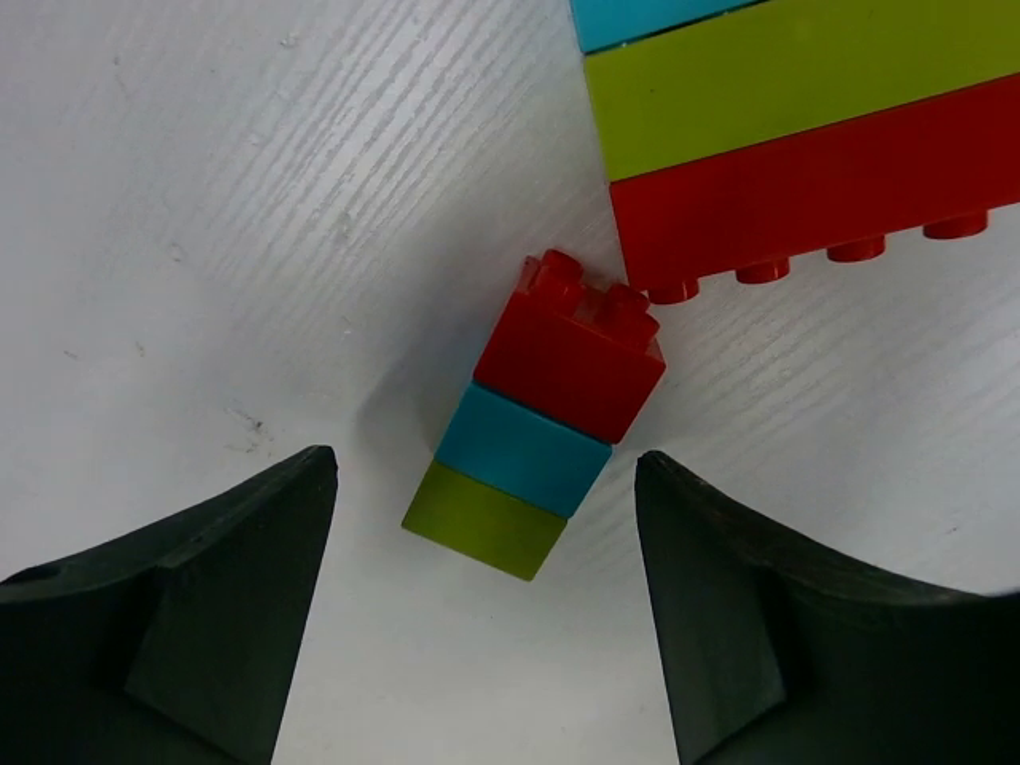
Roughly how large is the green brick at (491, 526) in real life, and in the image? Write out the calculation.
True span: about 3.1 cm
Endpoints: (418, 494), (549, 552)
Span in the image = sqrt((549 - 418)^2 + (552 - 494)^2) = 143 px
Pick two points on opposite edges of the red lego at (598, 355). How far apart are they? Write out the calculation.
True span: about 3.1 cm
Endpoints: (504, 310), (654, 383)
Span in the image = sqrt((654 - 504)^2 + (383 - 310)^2) = 167 px
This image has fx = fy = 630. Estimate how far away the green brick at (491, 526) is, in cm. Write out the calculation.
Distance = focal length * true span / span in the image = 630 * 3.1 / 143 = 13.7 cm
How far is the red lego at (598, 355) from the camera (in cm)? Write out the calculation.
Distance = focal length * true span / span in the image = 630 * 3.1 / 167 = 11.7 cm
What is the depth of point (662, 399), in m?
0.150
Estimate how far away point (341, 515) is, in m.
0.176
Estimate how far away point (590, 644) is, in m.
0.187
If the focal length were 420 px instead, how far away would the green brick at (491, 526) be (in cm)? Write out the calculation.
Distance = focal length * true span / span in the image = 420 * 3.1 / 143 = 9.1 cm
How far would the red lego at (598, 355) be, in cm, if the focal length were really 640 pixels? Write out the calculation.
Distance = focal length * true span / span in the image = 640 * 3.1 / 167 = 11.9 cm
